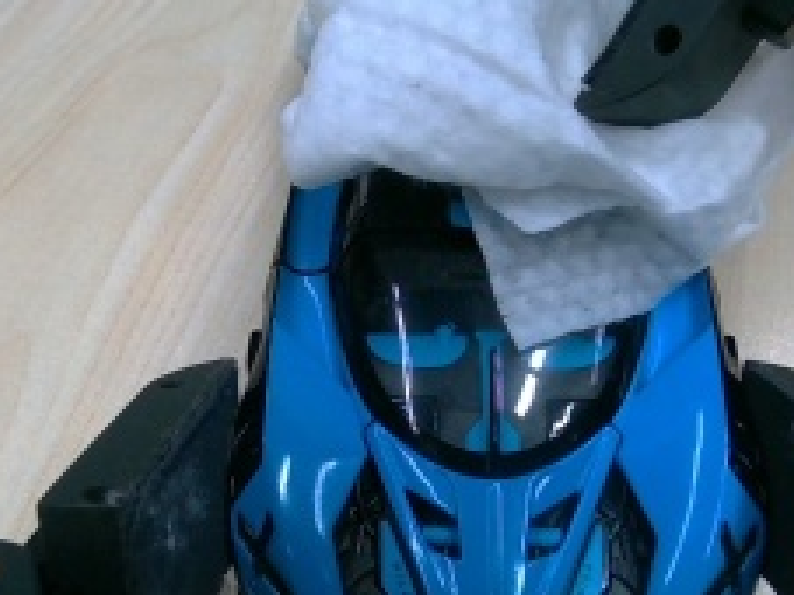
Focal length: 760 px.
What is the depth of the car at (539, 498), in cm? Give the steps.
Actual span ≈ 5.9 cm
Endpoints: (236, 436), (763, 545)
Span in the image = sqrt((763 - 236)^2 + (545 - 436)^2) = 538 px
Depth = focal length * actual span / span in the image = 760 * 5.9 / 538 = 8.3 cm
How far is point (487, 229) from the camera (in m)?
0.084
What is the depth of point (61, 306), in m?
0.135
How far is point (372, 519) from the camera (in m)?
0.080
